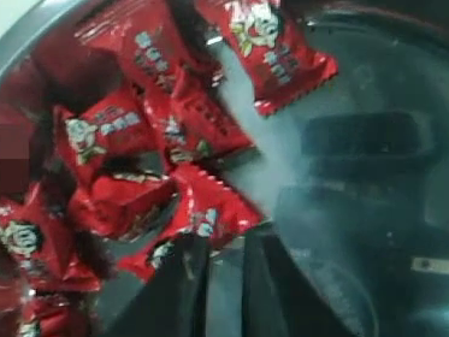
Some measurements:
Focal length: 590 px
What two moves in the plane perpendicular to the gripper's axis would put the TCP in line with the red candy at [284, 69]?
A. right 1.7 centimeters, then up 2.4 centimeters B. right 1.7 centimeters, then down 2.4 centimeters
A
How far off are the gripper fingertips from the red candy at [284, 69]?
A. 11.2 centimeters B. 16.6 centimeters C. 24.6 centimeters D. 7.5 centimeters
D
